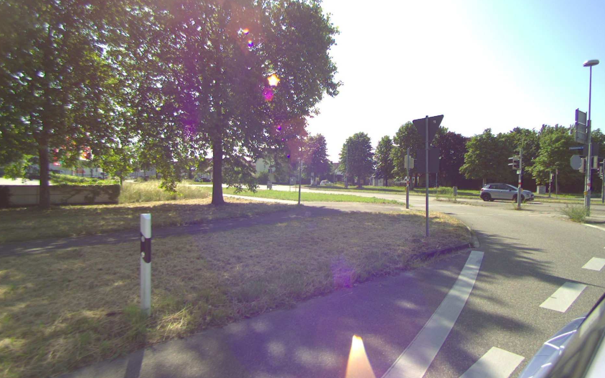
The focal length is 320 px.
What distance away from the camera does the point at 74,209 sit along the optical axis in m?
17.5

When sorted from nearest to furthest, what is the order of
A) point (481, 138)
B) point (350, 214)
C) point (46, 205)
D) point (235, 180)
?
point (350, 214), point (46, 205), point (235, 180), point (481, 138)

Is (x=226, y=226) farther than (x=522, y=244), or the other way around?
(x=226, y=226)

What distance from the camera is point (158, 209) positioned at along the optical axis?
720 inches

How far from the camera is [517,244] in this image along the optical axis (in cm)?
803

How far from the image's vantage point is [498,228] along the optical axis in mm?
10985

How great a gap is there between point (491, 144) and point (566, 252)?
49.3 m

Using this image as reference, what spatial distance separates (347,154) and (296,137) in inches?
1656

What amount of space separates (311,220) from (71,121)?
44.3 feet

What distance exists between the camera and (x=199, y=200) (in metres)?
24.9

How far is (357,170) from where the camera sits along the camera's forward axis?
61.9 meters

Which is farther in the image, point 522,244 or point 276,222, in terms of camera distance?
point 276,222

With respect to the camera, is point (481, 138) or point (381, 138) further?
point (381, 138)

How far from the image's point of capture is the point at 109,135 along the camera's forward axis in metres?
19.3

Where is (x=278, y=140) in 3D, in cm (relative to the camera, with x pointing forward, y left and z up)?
(2029, 155, 296)

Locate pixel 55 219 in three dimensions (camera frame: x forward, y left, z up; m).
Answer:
(13.15, 10.23, -1.20)

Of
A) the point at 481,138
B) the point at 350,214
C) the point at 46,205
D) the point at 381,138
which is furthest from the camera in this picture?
the point at 381,138

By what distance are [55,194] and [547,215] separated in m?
27.5

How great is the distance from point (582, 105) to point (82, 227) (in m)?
26.7

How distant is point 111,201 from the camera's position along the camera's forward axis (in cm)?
2216

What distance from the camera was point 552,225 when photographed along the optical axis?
11941mm

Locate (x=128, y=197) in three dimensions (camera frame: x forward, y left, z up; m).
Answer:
(23.79, 13.00, -0.62)

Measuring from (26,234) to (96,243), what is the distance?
277 cm
